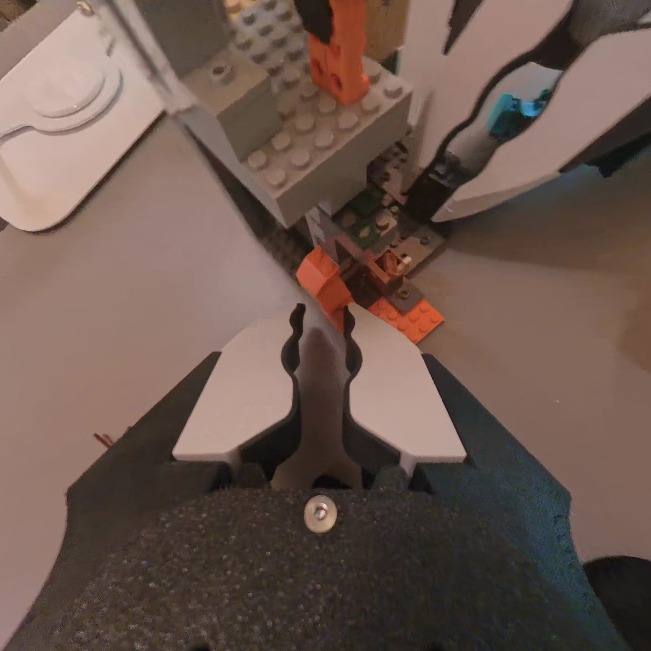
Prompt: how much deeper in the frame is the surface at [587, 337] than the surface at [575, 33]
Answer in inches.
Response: I'd say 1.3 inches.

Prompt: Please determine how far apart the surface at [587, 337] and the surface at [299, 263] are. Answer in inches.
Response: About 6.2 inches, straight-line.

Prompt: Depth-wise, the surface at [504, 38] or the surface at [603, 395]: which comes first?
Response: The surface at [504, 38] is in front.

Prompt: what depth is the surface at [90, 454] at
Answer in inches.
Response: It's 6.0 inches away.

